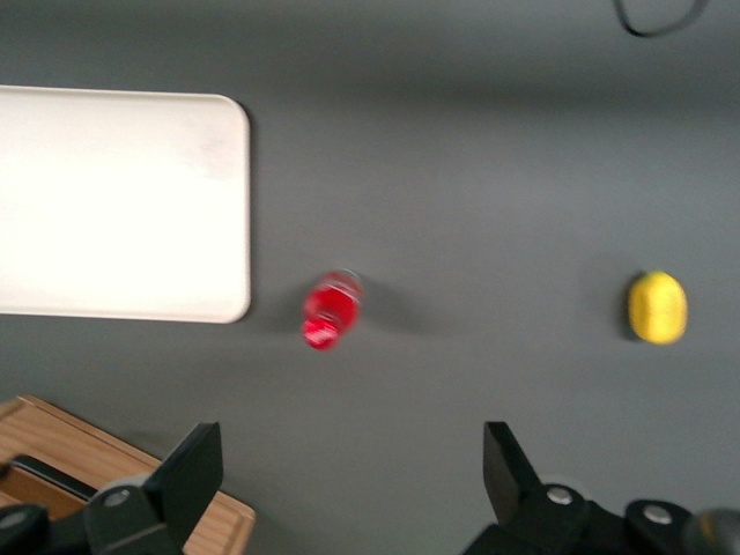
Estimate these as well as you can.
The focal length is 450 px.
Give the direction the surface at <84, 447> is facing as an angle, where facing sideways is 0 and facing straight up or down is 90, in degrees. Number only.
3

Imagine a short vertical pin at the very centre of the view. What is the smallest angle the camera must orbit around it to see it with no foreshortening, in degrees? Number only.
80

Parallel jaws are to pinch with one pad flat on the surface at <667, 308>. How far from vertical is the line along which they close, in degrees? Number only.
5

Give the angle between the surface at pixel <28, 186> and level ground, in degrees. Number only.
0

